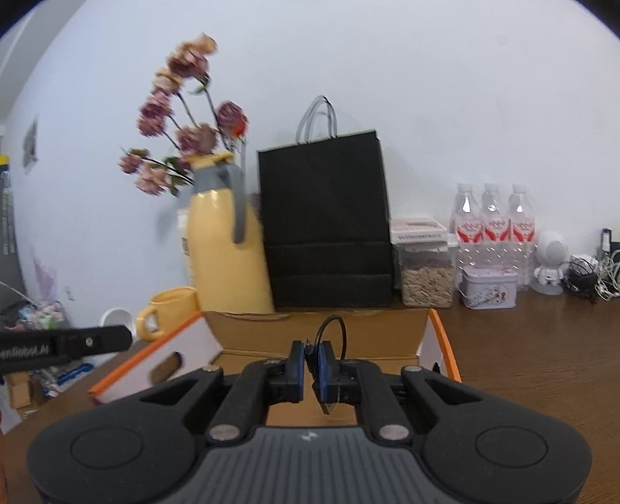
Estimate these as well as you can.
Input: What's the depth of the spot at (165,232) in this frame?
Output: approximately 816 mm
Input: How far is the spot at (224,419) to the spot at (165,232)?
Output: approximately 890 mm
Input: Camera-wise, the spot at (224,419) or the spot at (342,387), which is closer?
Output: the spot at (224,419)
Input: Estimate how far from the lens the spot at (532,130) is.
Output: approximately 425 mm
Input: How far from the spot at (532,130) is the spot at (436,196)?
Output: approximately 293 mm
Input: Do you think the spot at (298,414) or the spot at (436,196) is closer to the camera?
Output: the spot at (298,414)
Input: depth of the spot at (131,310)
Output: approximately 989 mm
